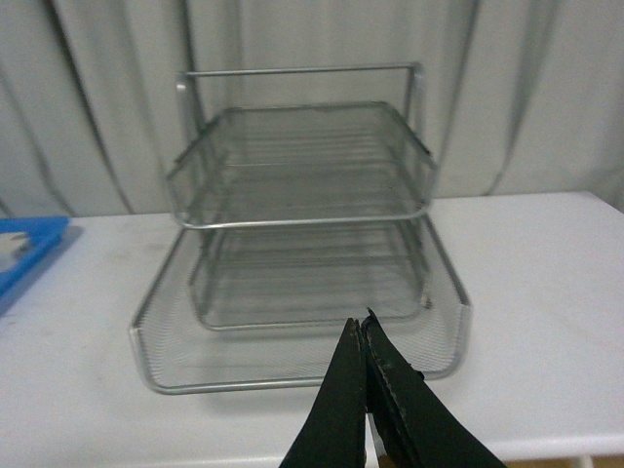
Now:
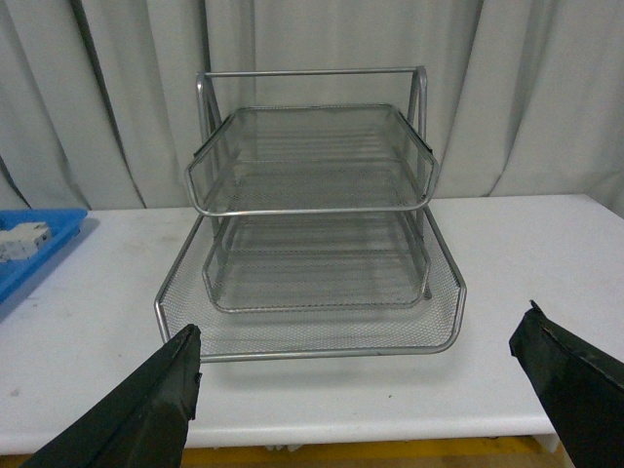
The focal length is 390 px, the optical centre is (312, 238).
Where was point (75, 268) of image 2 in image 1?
[56, 281]
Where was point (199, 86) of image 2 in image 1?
[181, 87]
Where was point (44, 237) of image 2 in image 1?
[23, 248]
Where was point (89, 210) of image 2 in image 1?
[72, 217]
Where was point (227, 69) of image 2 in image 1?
[212, 68]
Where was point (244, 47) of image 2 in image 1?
[230, 44]
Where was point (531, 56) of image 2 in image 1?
[532, 49]
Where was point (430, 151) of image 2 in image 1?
[428, 153]
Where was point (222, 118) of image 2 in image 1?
[208, 119]
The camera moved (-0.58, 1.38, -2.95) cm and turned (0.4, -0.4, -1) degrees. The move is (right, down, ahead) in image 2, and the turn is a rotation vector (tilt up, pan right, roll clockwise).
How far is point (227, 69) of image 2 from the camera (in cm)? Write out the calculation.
In image 1: (212, 68)
Lens distortion: small
Without the rotation = (212, 68) rotated by (-0.4, 0.4, 1) degrees = (218, 70)
Shift in x = 218 - 227 = -9 px, too small to triangulate
Depth by eye ≈ 60.9 cm
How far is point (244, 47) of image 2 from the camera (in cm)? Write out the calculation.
In image 1: (230, 44)
Lens distortion: small
Without the rotation = (230, 44) rotated by (-0.4, 0.4, 1) degrees = (236, 46)
Shift in x = 236 - 244 = -8 px, too small to triangulate
Depth by eye ≈ 60.2 cm
